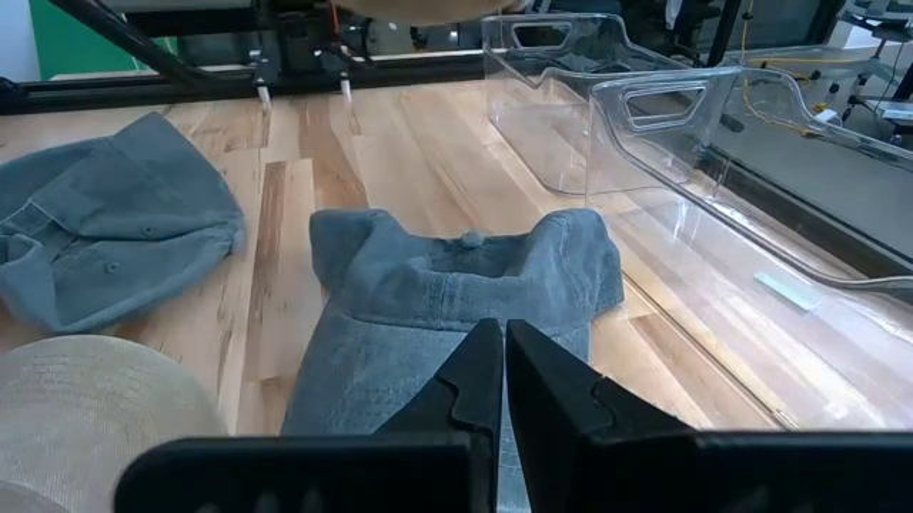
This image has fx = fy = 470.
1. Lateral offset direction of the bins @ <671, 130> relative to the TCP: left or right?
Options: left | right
right
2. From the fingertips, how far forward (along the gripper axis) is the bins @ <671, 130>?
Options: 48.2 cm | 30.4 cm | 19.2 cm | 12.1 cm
30.4 cm
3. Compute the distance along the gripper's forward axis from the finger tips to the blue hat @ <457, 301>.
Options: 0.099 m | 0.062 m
0.099 m
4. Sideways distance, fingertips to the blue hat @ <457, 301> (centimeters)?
Left by 1.5 cm
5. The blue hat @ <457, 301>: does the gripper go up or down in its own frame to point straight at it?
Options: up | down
down
